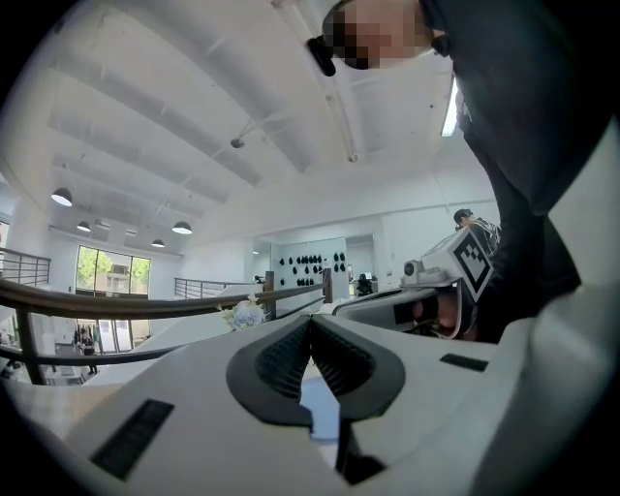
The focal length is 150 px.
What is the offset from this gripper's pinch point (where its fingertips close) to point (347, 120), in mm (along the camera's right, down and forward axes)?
(597, -1981, 1719)

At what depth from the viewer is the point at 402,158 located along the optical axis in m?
2.37

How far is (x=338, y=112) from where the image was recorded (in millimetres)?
1702

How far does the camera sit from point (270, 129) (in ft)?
7.07

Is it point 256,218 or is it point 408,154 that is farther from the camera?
point 256,218

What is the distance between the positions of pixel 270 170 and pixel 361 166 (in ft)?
7.09

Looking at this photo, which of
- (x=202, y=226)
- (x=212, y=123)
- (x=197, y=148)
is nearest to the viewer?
(x=212, y=123)

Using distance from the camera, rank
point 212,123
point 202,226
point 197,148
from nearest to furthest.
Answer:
1. point 212,123
2. point 197,148
3. point 202,226

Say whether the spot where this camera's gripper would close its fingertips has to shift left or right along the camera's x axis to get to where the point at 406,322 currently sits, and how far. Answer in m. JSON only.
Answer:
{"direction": "right", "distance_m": 0.076}

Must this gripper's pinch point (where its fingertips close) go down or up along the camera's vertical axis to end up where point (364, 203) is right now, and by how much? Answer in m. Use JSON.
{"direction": "up", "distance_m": 0.808}

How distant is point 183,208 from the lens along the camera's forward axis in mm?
4048

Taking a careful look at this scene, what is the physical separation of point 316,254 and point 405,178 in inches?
132.47

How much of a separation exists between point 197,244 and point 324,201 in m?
4.95

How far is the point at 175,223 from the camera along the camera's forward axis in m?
4.57

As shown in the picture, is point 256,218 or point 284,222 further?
point 256,218

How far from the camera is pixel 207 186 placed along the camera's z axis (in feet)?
11.89

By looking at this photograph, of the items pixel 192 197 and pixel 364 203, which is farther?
pixel 192 197

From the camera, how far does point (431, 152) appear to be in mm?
2058

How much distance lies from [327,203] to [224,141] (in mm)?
2509

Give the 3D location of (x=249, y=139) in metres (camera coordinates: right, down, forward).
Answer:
(-1.136, -2.043, 2.355)

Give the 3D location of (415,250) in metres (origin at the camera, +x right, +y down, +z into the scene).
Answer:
(1.774, 0.098, 2.118)

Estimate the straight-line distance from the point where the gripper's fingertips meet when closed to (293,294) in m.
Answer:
1.40

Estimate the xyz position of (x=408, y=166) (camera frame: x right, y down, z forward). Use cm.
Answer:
(192.7, -151.6, 230.0)

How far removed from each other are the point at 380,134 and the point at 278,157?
211.6cm

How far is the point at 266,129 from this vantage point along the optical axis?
6.837ft

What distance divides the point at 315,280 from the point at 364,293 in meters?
3.08

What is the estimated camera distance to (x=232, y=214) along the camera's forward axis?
407.7 cm
